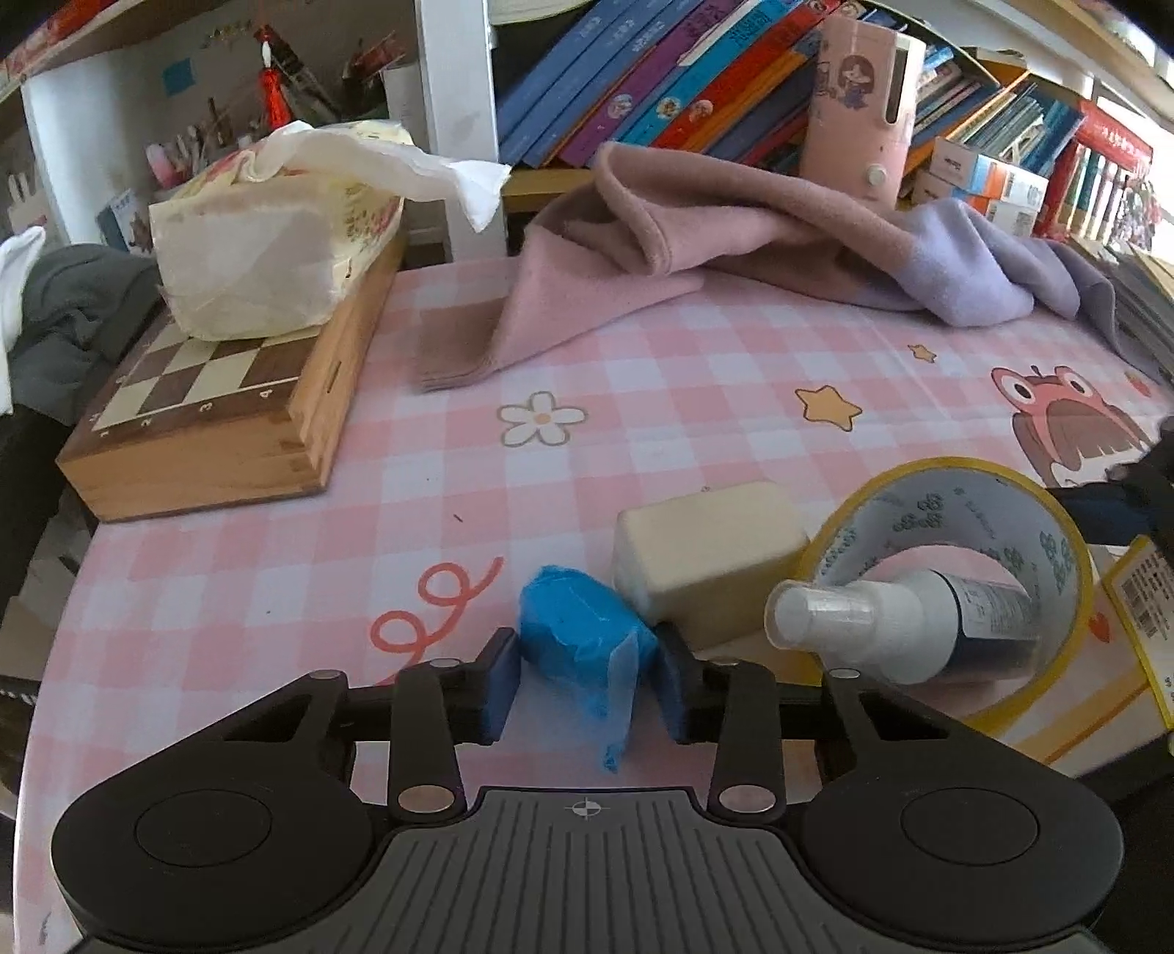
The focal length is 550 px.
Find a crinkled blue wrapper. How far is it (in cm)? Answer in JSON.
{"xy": [585, 641], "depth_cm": 13.1}
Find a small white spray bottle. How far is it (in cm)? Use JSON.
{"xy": [919, 627], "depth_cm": 11.8}
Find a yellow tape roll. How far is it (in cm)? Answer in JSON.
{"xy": [955, 501], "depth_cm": 14.1}
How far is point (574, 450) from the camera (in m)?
0.228
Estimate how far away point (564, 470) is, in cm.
22.1
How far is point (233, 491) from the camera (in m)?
0.201
